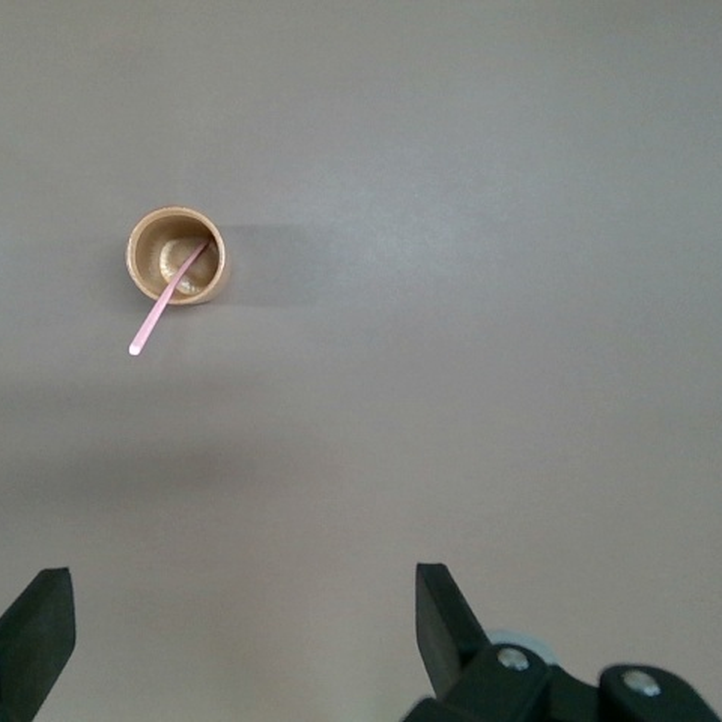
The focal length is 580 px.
Operator: Shift needed to aim at the orange-brown cup, excluding any forward motion? (in centimeters)
Robot: left by 9.2; up by 13.8
Operator: From the camera, how far is the orange-brown cup? (in centimeters) Digits only.
Robot: 55.1
